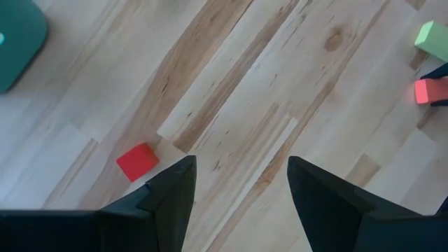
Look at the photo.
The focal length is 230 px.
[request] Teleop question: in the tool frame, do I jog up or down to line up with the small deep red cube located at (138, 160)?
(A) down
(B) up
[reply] (A) down
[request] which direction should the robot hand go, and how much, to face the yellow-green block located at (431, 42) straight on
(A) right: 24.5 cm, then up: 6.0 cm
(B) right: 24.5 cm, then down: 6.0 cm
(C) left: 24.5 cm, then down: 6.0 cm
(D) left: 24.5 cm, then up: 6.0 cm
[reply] (A) right: 24.5 cm, then up: 6.0 cm
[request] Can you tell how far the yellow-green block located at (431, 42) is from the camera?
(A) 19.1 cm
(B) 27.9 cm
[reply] (B) 27.9 cm
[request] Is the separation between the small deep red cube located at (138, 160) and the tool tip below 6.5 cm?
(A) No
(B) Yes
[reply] (A) No
